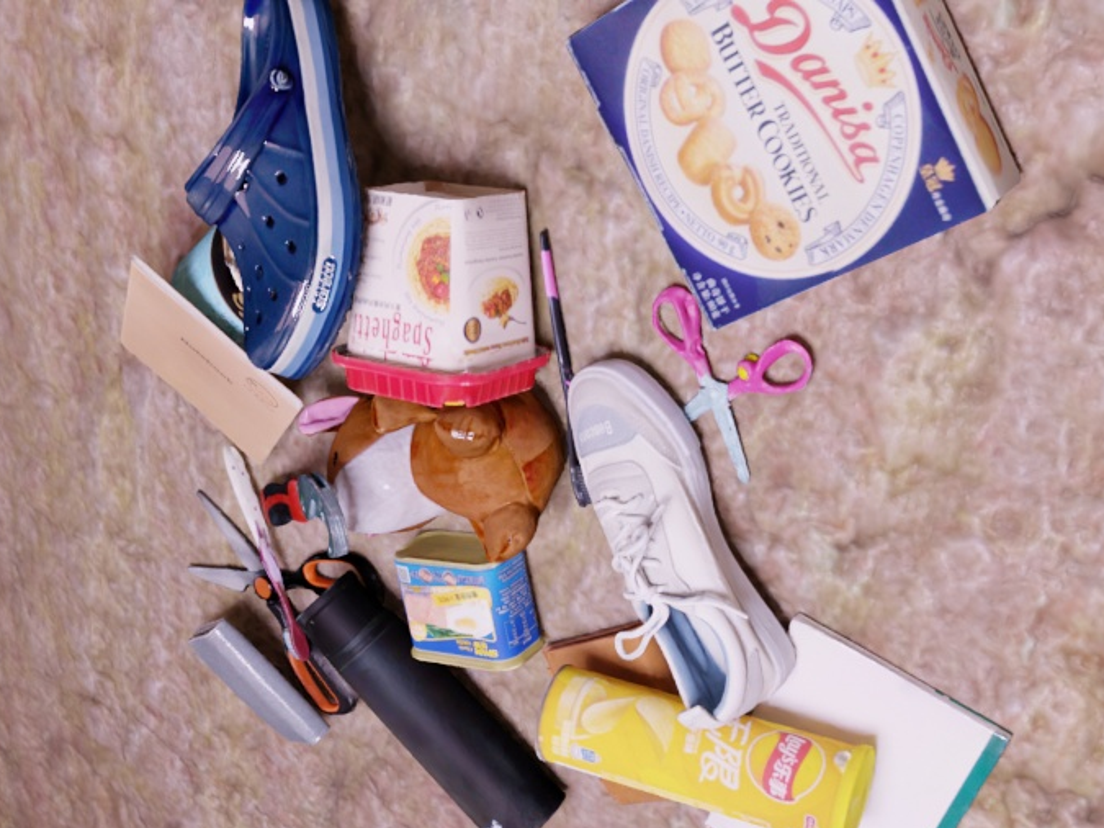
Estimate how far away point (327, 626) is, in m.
1.24
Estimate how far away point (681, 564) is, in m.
0.90
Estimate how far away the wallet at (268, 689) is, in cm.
128.3
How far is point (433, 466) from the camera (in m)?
0.96
